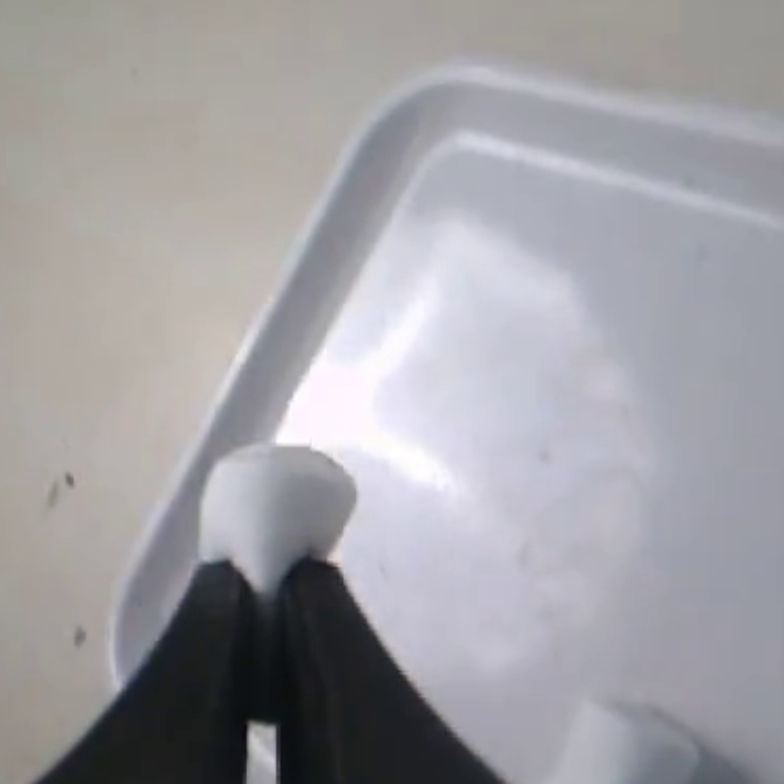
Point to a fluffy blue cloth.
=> Not in the image.
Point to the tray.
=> <700, 407>
